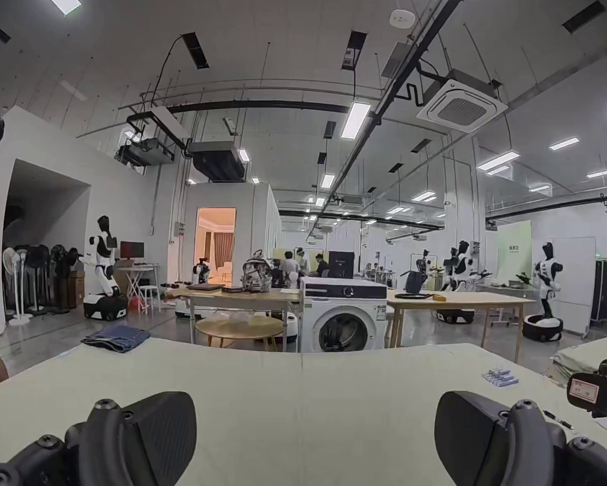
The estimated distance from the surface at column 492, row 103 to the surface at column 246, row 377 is 4.02 m.
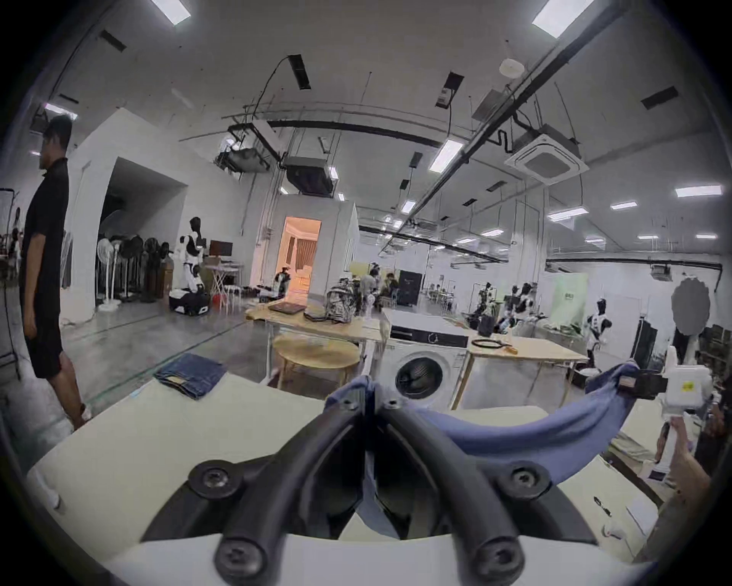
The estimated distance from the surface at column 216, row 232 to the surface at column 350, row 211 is 3.83 m.
